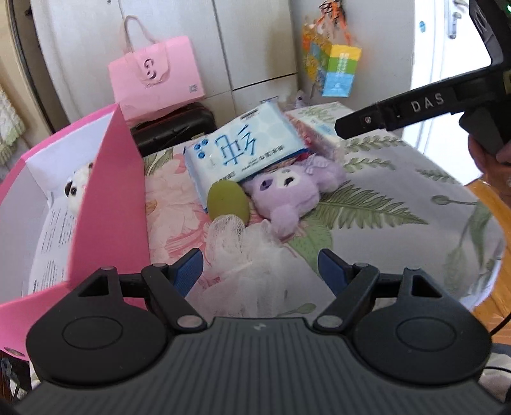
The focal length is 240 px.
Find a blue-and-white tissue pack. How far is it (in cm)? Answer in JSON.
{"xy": [243, 147], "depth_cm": 24.5}
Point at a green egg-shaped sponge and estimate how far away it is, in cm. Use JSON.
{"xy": [227, 199], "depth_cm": 21.5}
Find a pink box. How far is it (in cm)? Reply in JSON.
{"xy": [105, 204], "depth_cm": 15.1}
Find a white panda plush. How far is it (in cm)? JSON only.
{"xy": [78, 187], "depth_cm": 21.0}
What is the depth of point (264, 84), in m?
1.023
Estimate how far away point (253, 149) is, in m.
0.242
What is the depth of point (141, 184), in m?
0.286
